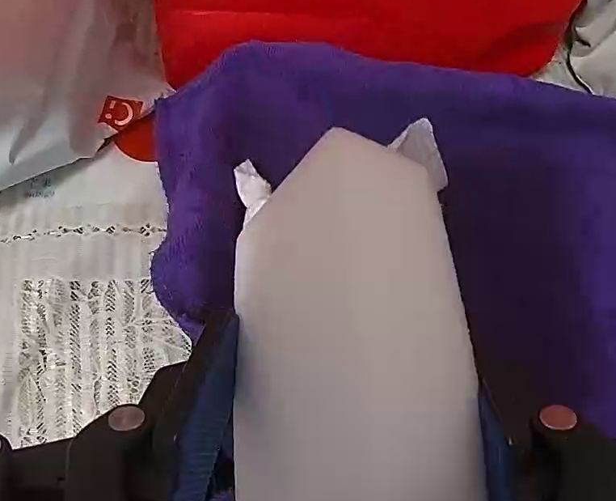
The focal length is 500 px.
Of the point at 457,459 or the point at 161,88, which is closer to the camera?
the point at 457,459

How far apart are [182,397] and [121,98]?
19.0cm

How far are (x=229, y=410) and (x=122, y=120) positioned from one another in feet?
0.583

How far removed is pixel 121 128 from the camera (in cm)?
22.6

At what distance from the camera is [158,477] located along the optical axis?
2.80 inches

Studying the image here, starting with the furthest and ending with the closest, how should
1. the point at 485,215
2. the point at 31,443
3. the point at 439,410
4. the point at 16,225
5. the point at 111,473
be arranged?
the point at 485,215 > the point at 16,225 > the point at 31,443 > the point at 439,410 > the point at 111,473

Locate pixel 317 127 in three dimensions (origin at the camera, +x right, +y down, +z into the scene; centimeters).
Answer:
(0.4, -5.7, 22.6)

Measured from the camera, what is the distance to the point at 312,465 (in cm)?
8.2

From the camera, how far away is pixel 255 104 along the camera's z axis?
0.213m

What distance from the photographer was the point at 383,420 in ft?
0.279

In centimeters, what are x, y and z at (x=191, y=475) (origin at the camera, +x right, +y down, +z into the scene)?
(-2.0, 3.8, 7.6)

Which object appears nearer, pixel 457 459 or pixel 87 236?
pixel 457 459

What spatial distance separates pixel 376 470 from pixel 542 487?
2.9cm

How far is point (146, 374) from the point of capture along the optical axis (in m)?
0.184

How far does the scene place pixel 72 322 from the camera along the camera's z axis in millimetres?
189

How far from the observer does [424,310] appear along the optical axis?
95 millimetres

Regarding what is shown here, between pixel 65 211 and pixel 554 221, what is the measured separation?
241 mm

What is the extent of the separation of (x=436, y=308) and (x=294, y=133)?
0.144 meters

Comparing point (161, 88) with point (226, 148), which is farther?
point (161, 88)

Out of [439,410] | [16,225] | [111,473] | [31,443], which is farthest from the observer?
[16,225]

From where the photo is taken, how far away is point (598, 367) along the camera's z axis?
0.200 meters

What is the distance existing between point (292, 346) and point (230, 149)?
127 millimetres

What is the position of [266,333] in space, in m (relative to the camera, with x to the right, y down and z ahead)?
(-0.008, 0.016, 0.096)
